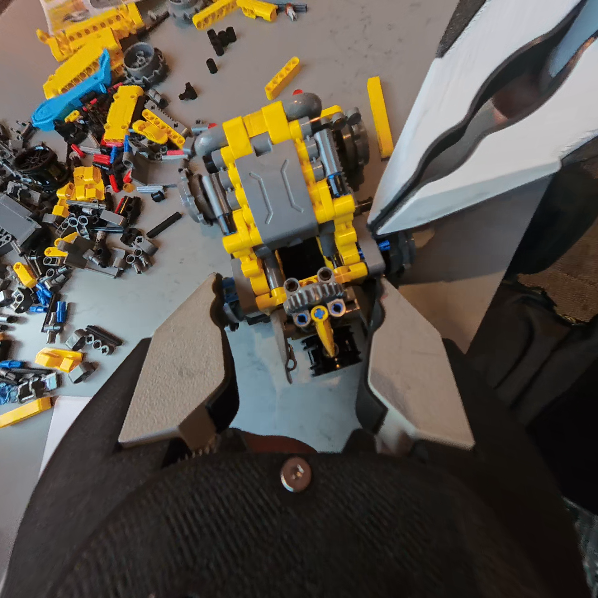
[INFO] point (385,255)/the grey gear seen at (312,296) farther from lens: Point (385,255)
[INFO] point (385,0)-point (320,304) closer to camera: Point (320,304)
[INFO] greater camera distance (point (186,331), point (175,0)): Point (175,0)
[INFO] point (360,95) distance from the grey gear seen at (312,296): 20 centimeters
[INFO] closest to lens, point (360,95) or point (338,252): Point (338,252)
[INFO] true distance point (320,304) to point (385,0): 30 centimeters
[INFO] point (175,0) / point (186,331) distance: 34 centimeters
